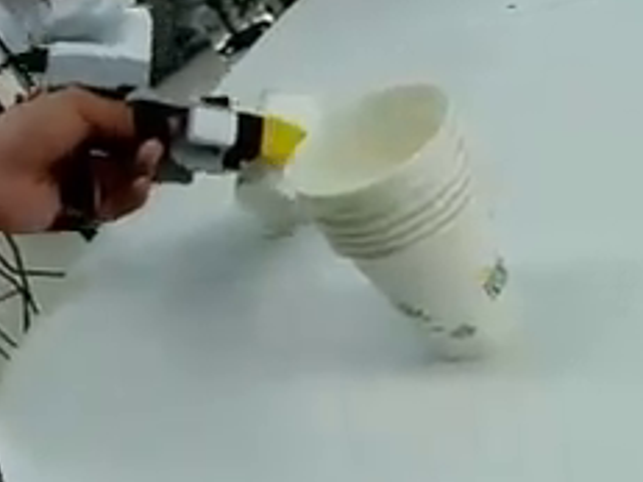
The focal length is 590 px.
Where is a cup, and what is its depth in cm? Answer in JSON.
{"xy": [379, 179], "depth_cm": 20.4}
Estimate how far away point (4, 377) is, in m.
0.542
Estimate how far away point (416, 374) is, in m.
0.286
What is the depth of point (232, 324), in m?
0.396
